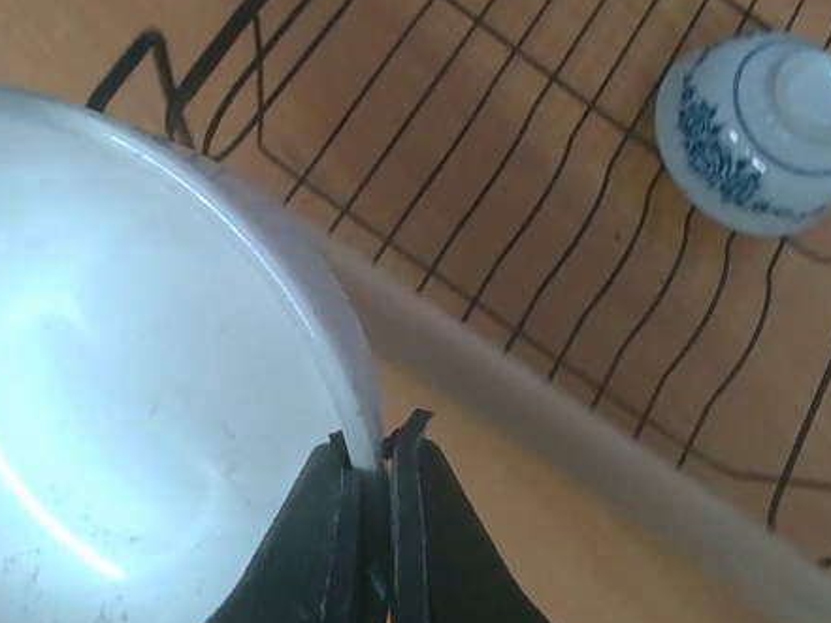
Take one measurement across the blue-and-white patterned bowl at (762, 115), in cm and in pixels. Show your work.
True size: about 11.0 cm
Edge pixels: (733, 38), (798, 231)
Size in the image = sqrt((798 - 733)^2 + (231 - 38)^2) = 204 px
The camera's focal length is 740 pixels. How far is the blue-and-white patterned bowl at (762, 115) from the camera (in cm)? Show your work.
Distance from the camera = focal length * true size / size in the image = 740 * 11.0 / 204 = 39.9 cm
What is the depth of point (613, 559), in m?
0.369
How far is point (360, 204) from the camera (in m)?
0.389
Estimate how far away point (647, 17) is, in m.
0.449
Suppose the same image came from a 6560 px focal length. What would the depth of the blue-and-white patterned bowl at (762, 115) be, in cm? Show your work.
Distance from the camera = focal length * true size / size in the image = 6560 * 11.0 / 204 = 353.7 cm
